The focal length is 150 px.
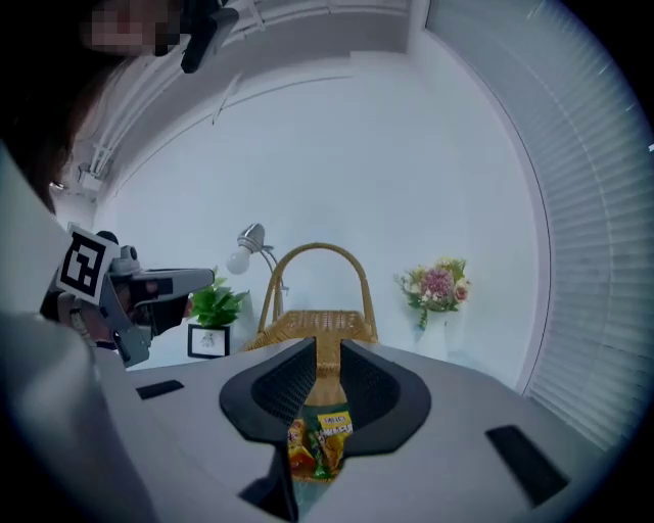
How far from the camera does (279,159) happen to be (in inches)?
22.79

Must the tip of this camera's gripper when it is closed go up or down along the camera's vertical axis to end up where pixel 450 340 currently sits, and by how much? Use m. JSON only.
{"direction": "down", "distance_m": 0.222}

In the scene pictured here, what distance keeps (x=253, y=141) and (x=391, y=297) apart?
939 mm

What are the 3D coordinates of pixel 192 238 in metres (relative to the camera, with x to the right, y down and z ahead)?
(-0.697, -0.127, 0.634)

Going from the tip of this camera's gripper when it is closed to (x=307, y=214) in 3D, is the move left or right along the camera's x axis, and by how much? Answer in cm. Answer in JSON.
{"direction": "left", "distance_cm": 7.3}

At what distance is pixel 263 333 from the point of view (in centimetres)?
18.7

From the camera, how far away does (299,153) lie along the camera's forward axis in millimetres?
566

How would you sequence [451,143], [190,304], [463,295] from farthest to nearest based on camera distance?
[451,143]
[463,295]
[190,304]

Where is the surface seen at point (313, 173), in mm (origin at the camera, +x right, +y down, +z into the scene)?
(-61, -355, 554)

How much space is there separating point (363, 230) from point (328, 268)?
0.586ft

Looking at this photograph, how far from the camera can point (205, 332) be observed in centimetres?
40.6

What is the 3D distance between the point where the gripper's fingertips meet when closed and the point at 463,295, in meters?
0.354

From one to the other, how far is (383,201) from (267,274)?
50.9 cm

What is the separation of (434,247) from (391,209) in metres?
0.203

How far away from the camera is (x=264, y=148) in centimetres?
59.4

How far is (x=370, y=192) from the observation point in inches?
20.47

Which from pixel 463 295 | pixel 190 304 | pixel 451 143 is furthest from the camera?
pixel 451 143

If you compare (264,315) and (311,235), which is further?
(311,235)

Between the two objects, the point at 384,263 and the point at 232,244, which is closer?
the point at 384,263

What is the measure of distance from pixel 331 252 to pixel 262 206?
0.346m

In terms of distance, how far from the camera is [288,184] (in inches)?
22.35

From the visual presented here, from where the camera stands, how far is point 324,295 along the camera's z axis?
532 millimetres

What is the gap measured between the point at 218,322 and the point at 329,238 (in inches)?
18.87

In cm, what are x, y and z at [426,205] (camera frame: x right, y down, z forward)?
(35.7, -21.0, 48.8)

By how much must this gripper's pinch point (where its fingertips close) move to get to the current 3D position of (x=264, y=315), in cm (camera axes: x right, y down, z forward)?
(-8.2, 1.8, 9.1)

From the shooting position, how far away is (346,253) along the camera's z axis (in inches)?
8.46

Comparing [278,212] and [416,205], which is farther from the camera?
[278,212]
